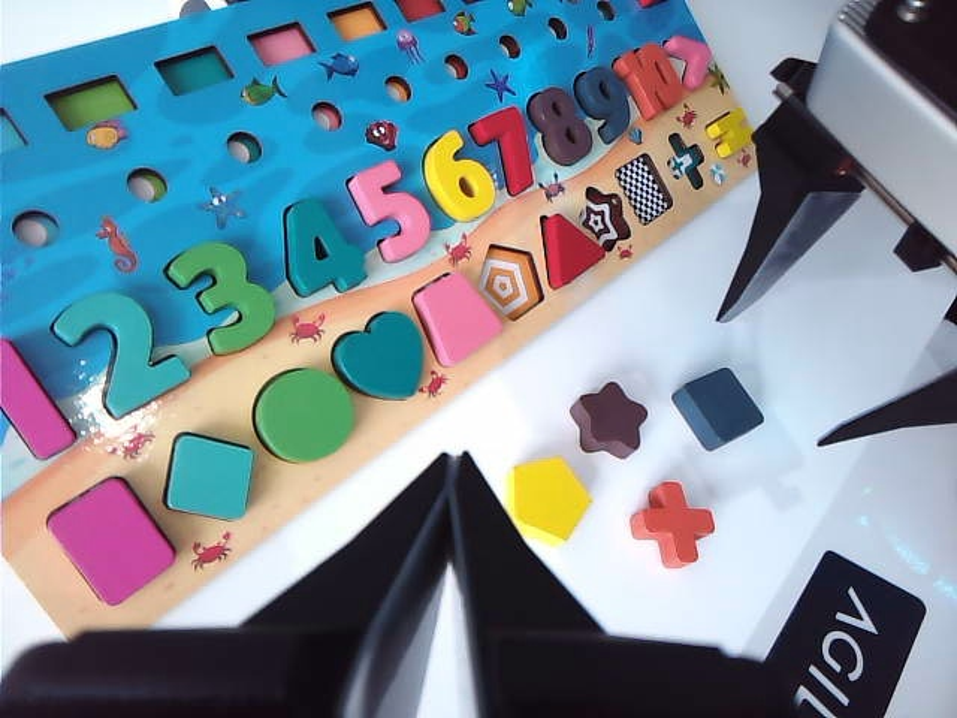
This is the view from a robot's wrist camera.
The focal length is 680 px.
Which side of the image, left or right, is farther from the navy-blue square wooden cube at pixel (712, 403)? Left.
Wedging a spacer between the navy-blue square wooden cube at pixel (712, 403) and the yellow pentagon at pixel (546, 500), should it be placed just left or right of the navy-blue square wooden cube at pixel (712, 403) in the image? Left.
